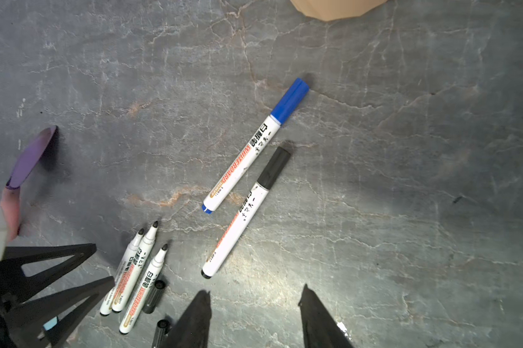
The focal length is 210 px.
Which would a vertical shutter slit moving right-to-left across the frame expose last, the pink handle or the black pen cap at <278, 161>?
the pink handle
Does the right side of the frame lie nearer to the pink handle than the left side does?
no
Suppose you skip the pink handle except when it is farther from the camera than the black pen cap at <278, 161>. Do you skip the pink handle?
no
